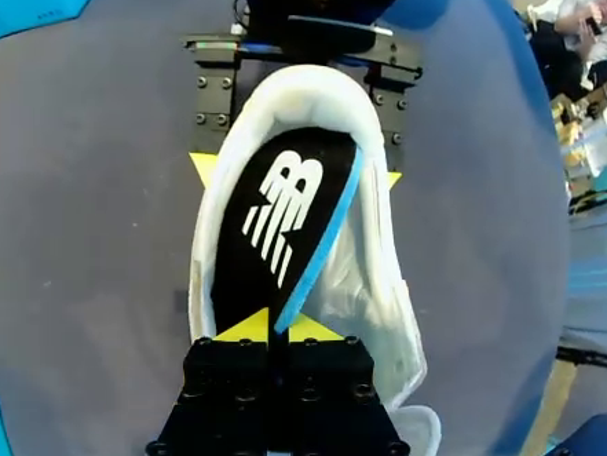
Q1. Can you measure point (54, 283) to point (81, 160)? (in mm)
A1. approx 108 mm

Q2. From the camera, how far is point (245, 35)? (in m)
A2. Roughly 0.128 m.

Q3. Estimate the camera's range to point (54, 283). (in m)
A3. 0.174 m from the camera.

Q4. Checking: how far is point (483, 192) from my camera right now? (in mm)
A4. The camera is 236 mm from point (483, 192).

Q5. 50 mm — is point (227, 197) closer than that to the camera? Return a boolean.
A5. False

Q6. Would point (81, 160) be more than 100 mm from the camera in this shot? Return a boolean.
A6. True

